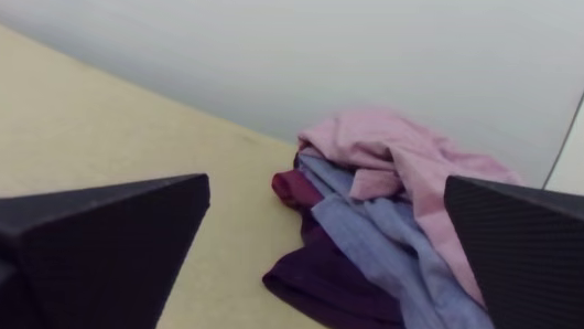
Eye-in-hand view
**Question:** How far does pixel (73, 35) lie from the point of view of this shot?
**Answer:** roughly 57.4 centimeters

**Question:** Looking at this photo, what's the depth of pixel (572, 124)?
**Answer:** roughly 61.7 centimeters

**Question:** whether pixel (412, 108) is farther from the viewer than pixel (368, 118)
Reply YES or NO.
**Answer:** YES

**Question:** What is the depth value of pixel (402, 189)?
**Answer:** roughly 31.6 centimeters

